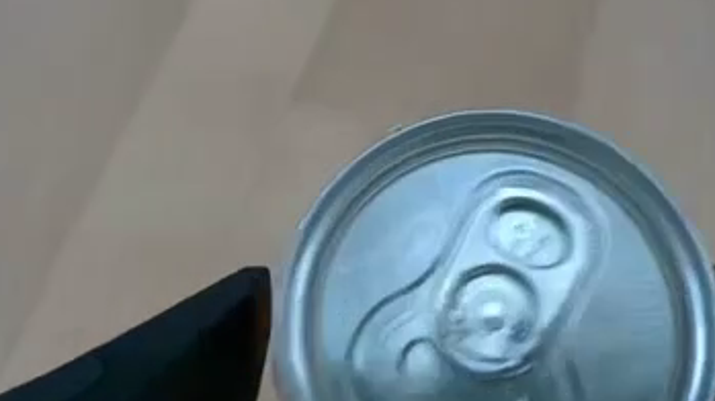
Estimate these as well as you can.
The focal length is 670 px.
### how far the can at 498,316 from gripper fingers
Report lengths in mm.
22 mm

